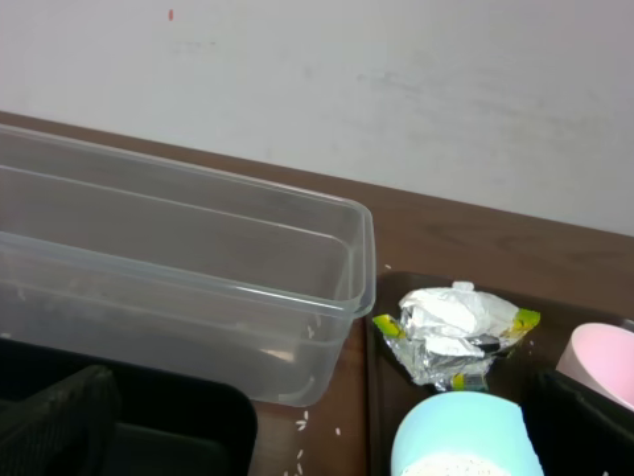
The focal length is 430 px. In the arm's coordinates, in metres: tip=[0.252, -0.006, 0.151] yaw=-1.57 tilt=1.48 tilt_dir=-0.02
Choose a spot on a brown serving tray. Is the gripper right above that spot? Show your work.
Brown serving tray: pixel (395, 394)
Going straight down, the gripper lands: below the picture
Gap right in the picture ≈ 0.086 m
Gap up in the picture ≈ 0.139 m
Picture right, in the arm's axes = (cos(yaw), sin(yaw)) = (cos(-1.57), sin(-1.57)) = (0.001, -1.000)
Picture up, in the arm's axes = (-sin(yaw), cos(yaw)) = (1.000, 0.001)
Move = gap right × picture right + gap up × picture up = 0.086 × (0.001, -1.000) + 0.139 × (1.000, 0.001) = (0.139, -0.086) m
Goal = tip + move = (0.252, -0.006) + (0.139, -0.086) = (0.391, -0.092) m
Length of the move = √(0.139² + (-0.086)²) = 0.163 m
Lined up (within 0.02 m)? 0.163 ≥ 0.02, so no
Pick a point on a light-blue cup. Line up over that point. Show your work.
Light-blue cup: pixel (466, 423)
Going straight down, the gripper lands: below the picture
Gap right in the picture ≈ 0.115 m
Gap up in the picture ≈ 0.097 m
Picture right, in the arm's axes = (cos(yaw), sin(yaw)) = (cos(-1.57), sin(-1.57)) = (0.001, -1.000)
Picture up, in the arm's axes = (-sin(yaw), cos(yaw)) = (1.000, 0.001)
Move = gap right × picture right + gap up × picture up = 0.115 × (0.001, -1.000) + 0.097 × (1.000, 0.001) = (0.097, -0.115) m
Goal = tip + move = (0.252, -0.006) + (0.097, -0.115) = (0.349, -0.121) m
Length of the move = √(0.097² + (-0.115)²) = 0.150 m
Already lined up (within 0.02 m)? 0.150 ≥ 0.02, so no
